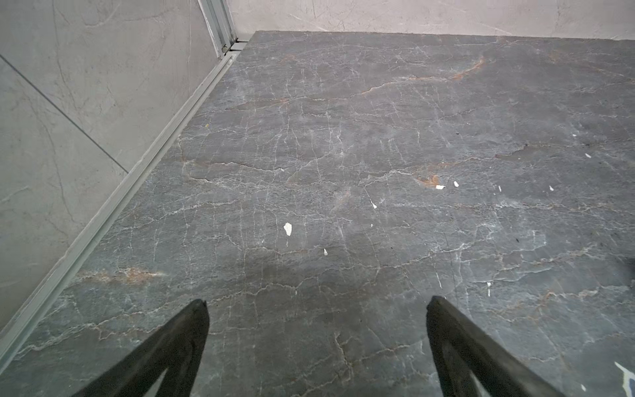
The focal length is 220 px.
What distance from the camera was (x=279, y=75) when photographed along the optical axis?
29.7cm

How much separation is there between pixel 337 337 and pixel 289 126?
0.186 metres

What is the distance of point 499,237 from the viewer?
161mm

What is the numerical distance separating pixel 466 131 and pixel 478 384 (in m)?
0.211

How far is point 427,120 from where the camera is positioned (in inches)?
9.13

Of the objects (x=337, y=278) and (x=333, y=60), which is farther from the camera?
(x=333, y=60)

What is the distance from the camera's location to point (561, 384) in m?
0.117

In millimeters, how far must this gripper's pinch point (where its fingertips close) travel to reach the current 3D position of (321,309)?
54

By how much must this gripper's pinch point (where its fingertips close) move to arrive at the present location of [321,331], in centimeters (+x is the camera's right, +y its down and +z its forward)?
(0.4, 3.1, 4.2)

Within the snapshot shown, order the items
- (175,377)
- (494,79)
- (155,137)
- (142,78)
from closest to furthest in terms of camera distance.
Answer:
(175,377) → (494,79) → (142,78) → (155,137)

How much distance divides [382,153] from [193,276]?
18.3 centimetres

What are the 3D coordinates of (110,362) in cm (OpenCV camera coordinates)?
(-12.5, 9.9, 13.5)

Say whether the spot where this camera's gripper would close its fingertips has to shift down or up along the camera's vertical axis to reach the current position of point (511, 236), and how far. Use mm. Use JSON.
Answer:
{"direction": "up", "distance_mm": 18}

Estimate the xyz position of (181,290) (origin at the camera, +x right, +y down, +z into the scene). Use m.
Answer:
(-0.094, 0.067, 0.155)

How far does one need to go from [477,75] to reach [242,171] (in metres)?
0.295

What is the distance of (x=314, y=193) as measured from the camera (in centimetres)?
19.1

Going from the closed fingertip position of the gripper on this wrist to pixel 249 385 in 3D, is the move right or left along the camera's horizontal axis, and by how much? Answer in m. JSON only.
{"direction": "left", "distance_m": 0.037}

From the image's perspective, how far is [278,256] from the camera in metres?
0.163

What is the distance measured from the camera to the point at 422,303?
14.1 cm

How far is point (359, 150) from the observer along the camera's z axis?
215 millimetres

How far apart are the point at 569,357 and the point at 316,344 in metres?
0.139

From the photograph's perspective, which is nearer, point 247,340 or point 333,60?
point 247,340

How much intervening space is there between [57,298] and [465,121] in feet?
1.209

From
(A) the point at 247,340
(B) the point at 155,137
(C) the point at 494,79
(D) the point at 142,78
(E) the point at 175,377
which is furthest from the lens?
(B) the point at 155,137

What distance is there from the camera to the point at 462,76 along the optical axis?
10.63 inches

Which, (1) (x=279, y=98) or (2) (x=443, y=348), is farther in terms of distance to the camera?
(1) (x=279, y=98)

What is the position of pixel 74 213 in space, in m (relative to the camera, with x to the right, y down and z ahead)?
(-0.255, 0.026, 0.234)
